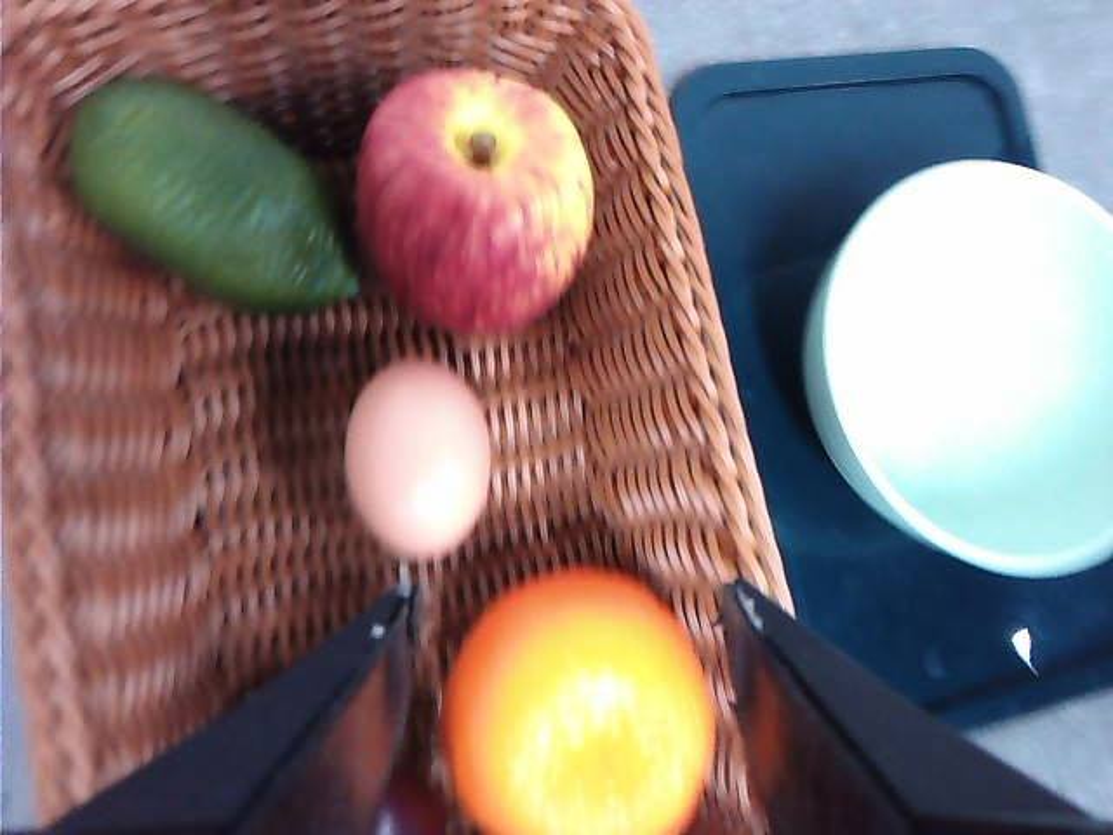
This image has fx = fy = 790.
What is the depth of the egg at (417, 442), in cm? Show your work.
Physical size ≈ 6.0 cm
Edges: (417, 360), (417, 559)
Size in pixels = 559 − 360 = 199 px
Depth = focal length × physical size ÷ size in pixels = 790 × 6.0 ÷ 199 = 23.8 cm
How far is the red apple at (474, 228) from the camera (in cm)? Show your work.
Physical size ≈ 7.5 cm
Edges: (474, 70), (474, 331)
Size in pixels = 331 − 70 = 261 px
Depth = focal length × physical size ÷ size in pixels = 790 × 7.5 ÷ 261 = 22.7 cm
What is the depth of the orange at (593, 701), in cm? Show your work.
Physical size ≈ 7.4 cm
Edges: (444, 701), (710, 701)
Size in pixels = 710 − 444 = 266 px
Depth = focal length × physical size ÷ size in pixels = 790 × 7.4 ÷ 266 = 22.0 cm
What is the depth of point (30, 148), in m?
0.217
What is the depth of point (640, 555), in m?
0.265
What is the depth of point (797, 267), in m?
0.318
